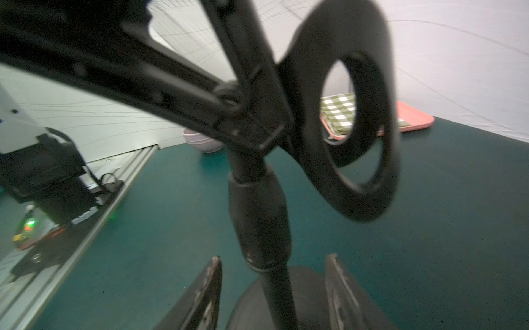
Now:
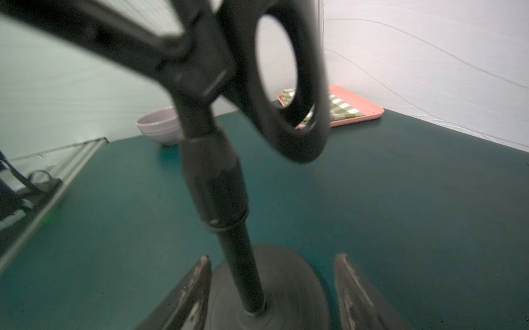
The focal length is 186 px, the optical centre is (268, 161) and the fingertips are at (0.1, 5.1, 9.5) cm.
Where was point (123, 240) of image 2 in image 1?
[169, 240]
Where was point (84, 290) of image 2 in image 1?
[137, 283]
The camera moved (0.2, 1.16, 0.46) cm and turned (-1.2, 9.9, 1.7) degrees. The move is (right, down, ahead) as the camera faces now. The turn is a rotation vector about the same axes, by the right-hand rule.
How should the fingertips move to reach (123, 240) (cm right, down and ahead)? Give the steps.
In image 1: (169, 240)
Lens distortion: small
Without the rotation = (169, 240) rotated by (1.2, -9.9, -1.7) degrees = (127, 248)
Disparity in y = 248 - 240 = 8 px, too small to triangulate
Estimated depth ≈ 24.2 cm
Right of the camera ≈ -19.1 cm
Down from the camera ≈ 9.6 cm
From the fingertips = (right, down, depth) - fingertips = (-19.1, 9.6, 24.2) - (0.1, 5.1, 9.5) = (-19.2, 4.5, 14.7) cm
Is that point where the fingertips would close? no
